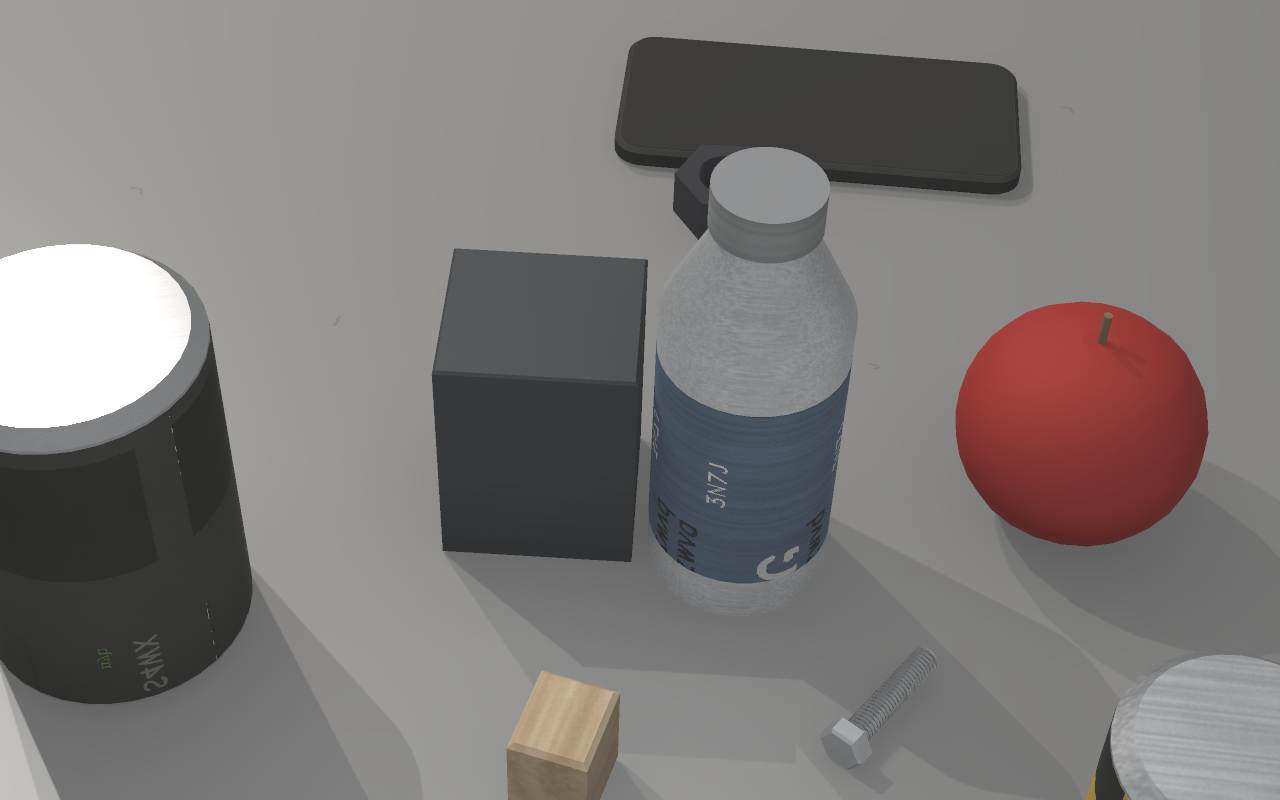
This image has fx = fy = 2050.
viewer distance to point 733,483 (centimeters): 55
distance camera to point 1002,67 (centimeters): 77
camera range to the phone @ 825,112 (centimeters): 75
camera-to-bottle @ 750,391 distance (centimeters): 53
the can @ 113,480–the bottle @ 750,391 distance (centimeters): 16
